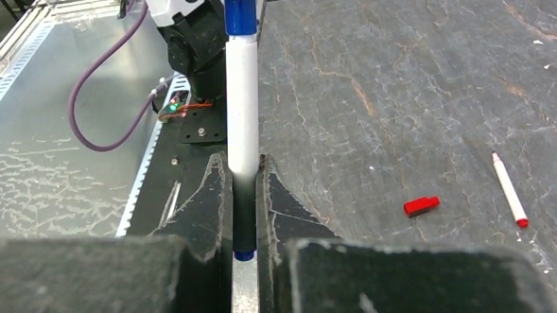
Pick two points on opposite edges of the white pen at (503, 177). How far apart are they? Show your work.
Real span ≈ 8.4 cm
Edge pixels: (493, 151), (524, 227)
Span in the image = sqrt((524 - 493)^2 + (227 - 151)^2) = 82 px
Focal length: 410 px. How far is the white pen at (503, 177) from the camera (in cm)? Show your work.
Depth = focal length * real span / span in the image = 410 * 8.4 / 82 = 42.0 cm
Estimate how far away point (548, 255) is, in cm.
35.7
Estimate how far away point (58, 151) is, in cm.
59.9
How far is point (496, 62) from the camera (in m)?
0.517
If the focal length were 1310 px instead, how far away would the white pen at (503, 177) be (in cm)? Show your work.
Depth = focal length * real span / span in the image = 1310 * 8.4 / 82 = 134.2 cm
